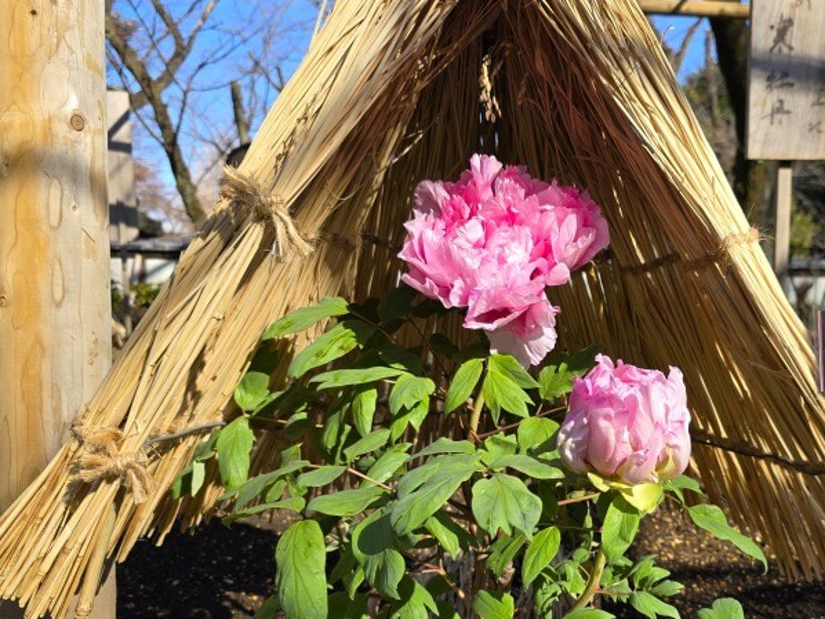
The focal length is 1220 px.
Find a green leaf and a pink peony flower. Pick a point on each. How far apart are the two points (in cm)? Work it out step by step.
Green leaf: pixel (353, 377), depth ≈ 106.2 cm
Pink peony flower: pixel (501, 251), depth ≈ 109.5 cm
Gap in the image plane ≈ 17.0 cm
Depth gap = 109.5 − 106.2 = 3.3 cm
Straight-line distance = √(gap in the image plane² + depth gap²) = √(17.0² + 3.3²) = 17.3 cm
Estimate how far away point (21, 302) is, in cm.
121.4
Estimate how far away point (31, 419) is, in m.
1.222
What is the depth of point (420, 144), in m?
1.391
